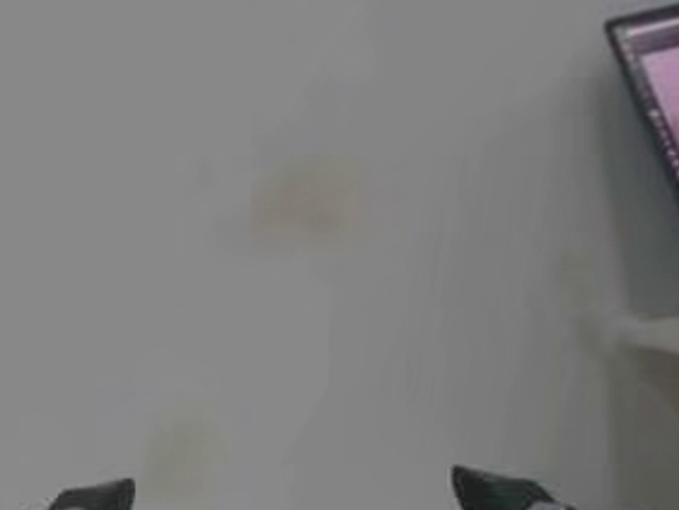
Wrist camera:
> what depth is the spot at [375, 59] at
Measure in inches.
around 27.3 inches
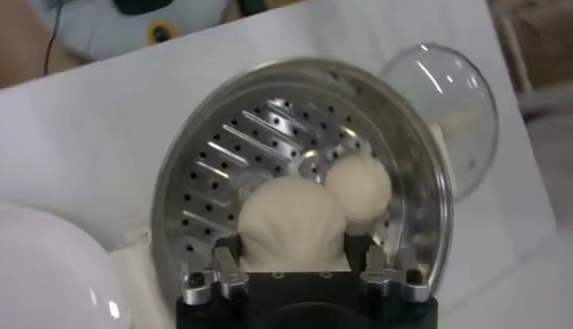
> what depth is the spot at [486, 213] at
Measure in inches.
around 25.4 inches
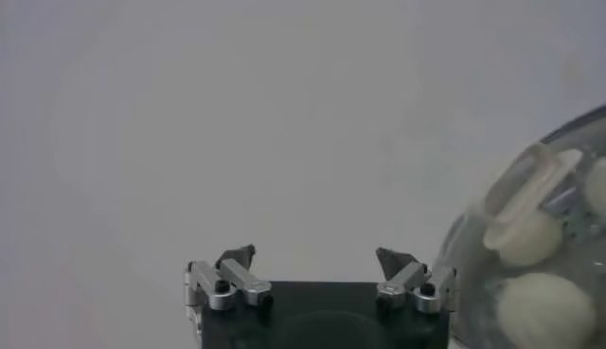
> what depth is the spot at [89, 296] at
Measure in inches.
around 17.1 inches
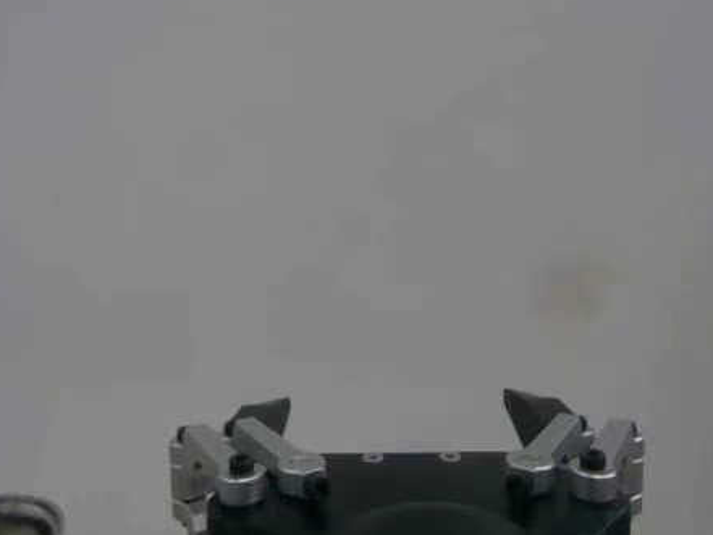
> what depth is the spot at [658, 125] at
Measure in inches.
around 21.3 inches
